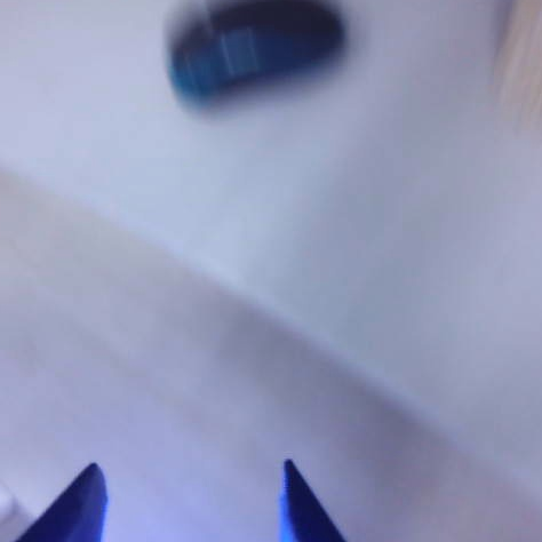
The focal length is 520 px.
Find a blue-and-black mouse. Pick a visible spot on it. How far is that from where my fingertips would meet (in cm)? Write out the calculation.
Where the fingertips would meet: at (195, 468), depth ≈ 9.6 cm
Blue-and-black mouse: at (256, 45), depth ≈ 25.3 cm
Forward = object depth - fingertip depth = 25.3 - 9.6 = 15.7 cm
Right of the fingertips ≈ 1.5 cm
Down from the fingertips ≈ -14.4 cm
Straight-line distance = sqrt(forward^2 + right^2 + down^2) = sqrt(15.7^2 + 1.5^2 + (-14.4)^2) = 21.4 cm
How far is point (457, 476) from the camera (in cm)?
23.1
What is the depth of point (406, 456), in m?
0.240
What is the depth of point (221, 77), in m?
0.267
